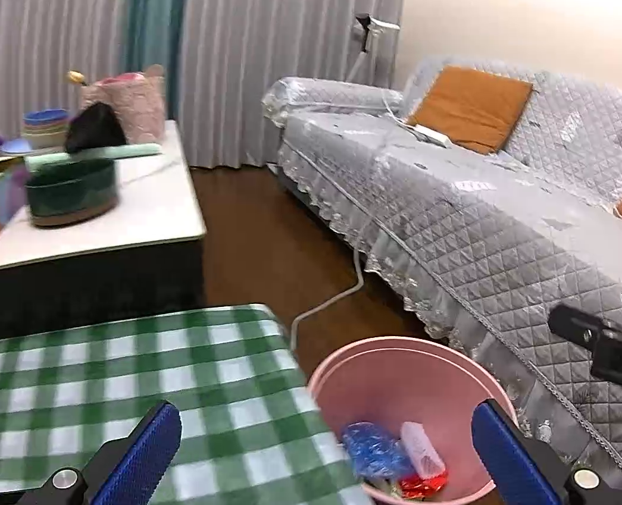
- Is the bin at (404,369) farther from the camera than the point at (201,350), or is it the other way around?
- The bin at (404,369)
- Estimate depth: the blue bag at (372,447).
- Roughly 46.7 centimeters
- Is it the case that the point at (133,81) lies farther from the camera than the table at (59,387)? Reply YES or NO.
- YES
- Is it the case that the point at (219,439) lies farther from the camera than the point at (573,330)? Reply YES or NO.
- YES
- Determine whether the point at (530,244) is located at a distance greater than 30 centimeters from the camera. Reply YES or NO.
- YES
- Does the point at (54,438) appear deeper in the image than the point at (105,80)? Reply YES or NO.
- NO
